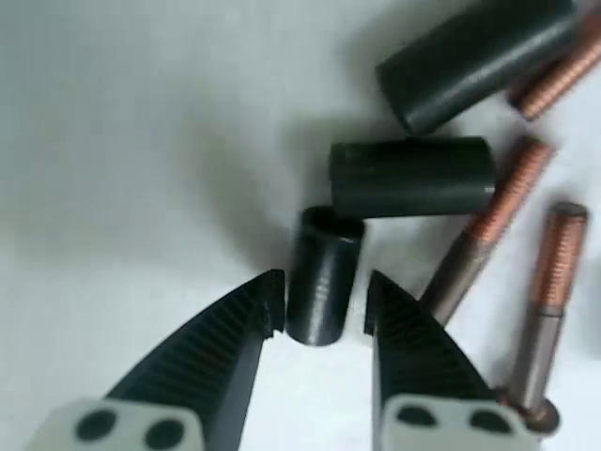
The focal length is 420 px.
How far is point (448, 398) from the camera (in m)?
0.084
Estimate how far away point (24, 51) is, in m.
0.103
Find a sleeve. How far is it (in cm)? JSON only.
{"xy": [324, 268], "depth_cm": 11.6}
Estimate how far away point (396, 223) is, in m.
0.122
